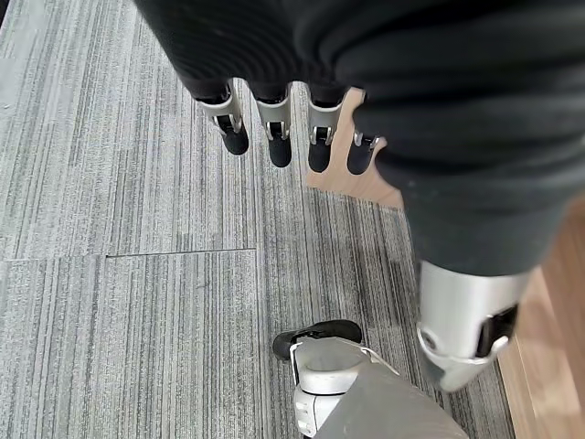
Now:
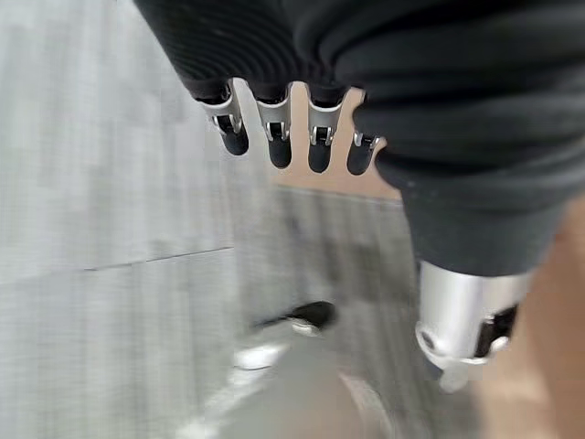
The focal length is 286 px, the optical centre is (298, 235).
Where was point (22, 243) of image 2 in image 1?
[47, 224]
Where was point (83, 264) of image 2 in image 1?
[105, 251]
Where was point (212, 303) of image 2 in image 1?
[231, 304]
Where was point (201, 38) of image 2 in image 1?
on the gripper
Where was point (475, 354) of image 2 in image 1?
on the gripper
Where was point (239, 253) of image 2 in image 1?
[262, 255]
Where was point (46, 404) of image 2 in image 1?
[53, 393]
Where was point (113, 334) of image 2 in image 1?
[128, 326]
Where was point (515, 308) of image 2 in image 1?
on the gripper
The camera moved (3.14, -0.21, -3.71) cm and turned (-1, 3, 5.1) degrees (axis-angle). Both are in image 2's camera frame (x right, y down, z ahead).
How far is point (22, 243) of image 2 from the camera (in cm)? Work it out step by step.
Match in image 1: (47, 224)
Lens distortion: small
With the camera's turn undone = (47, 224) rotated by (1, -3, -5.1) degrees = (19, 243)
Parallax in x = 19 - 22 = -3 px, too small to triangulate
Depth by eye ≈ 61.5 cm
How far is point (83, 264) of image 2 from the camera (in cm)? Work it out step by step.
Match in image 1: (105, 251)
Lens distortion: small
With the camera's turn undone = (105, 251) rotated by (1, -3, -5.1) degrees = (85, 265)
Parallax in x = 85 - 83 = 2 px, too small to triangulate
Depth by eye ≈ 61.7 cm
